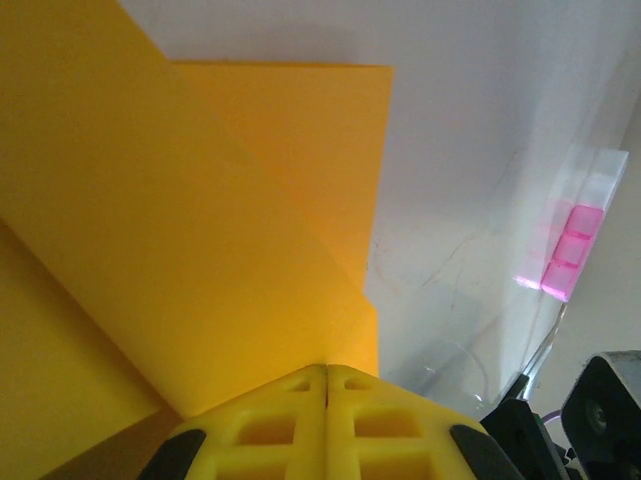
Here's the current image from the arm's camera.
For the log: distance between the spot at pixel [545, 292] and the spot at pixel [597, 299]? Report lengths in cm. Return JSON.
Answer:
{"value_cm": 26.9}
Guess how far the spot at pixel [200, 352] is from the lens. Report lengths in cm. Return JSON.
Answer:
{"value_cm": 6.8}
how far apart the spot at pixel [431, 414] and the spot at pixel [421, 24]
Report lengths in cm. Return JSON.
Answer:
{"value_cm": 8.9}
